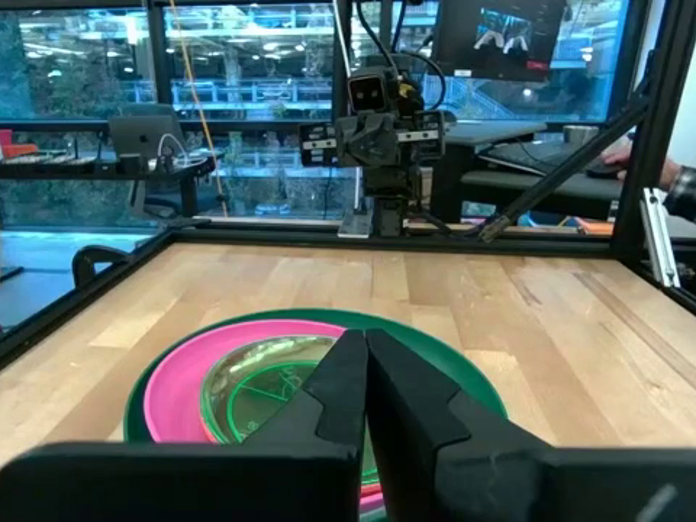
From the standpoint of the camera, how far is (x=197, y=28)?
312.3 cm

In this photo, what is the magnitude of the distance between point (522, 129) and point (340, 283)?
33.99 inches

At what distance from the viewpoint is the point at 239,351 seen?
1.117ft

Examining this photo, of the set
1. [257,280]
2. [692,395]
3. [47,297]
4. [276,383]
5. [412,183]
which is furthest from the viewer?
[47,297]

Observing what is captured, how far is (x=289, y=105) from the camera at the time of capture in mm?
3280

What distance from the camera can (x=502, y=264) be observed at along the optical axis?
2.332 ft

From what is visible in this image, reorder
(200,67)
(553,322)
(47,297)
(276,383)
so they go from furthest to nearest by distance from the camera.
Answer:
1. (200,67)
2. (47,297)
3. (553,322)
4. (276,383)

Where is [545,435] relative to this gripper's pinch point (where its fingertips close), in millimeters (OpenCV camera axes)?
(146, 112, 252)

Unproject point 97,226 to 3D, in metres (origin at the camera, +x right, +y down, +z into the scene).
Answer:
(-1.833, -0.250, 3.309)

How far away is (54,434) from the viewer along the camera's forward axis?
0.336m

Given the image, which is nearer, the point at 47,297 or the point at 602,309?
the point at 602,309

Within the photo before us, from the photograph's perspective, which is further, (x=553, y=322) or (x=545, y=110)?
(x=545, y=110)

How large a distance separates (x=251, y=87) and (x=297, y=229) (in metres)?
2.752

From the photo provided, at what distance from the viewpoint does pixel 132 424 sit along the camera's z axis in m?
0.275

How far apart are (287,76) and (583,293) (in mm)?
3003

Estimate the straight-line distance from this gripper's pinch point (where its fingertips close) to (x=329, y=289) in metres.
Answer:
0.503

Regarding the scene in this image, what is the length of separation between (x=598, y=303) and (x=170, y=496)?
2.110ft

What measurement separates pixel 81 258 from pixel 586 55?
3.371 m

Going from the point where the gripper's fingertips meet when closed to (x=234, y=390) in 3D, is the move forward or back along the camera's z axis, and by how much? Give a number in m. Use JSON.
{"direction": "forward", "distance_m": 0.197}

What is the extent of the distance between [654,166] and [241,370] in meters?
0.653

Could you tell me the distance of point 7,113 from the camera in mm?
3144

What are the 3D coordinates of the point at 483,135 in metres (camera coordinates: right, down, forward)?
(0.313, -0.292, 1.118)

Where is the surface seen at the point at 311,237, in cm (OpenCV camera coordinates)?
(-6.3, -3.9, 77.6)

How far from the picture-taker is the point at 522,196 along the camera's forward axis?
2.397 ft

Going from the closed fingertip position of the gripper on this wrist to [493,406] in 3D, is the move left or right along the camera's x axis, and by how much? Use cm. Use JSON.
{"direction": "right", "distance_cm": 9.7}

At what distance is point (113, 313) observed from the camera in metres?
0.524

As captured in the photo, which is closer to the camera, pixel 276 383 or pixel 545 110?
pixel 276 383
